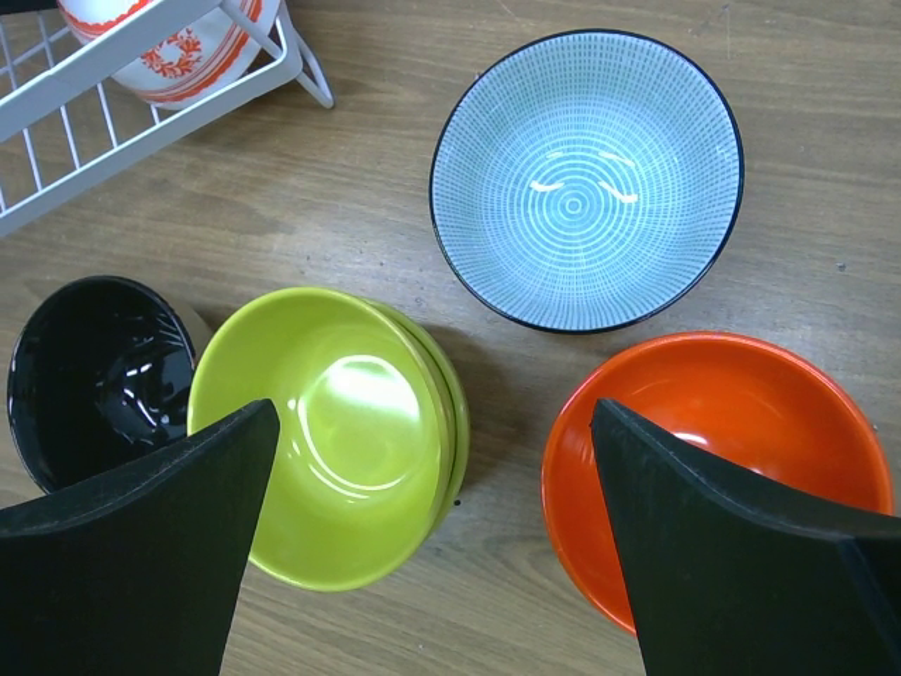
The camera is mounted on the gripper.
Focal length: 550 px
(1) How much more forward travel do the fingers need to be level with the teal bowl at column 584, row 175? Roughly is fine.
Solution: ~13 cm
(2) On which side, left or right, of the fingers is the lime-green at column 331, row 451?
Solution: left
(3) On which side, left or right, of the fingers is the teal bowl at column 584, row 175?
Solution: right
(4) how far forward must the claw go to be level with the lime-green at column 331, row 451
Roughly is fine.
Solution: ~4 cm
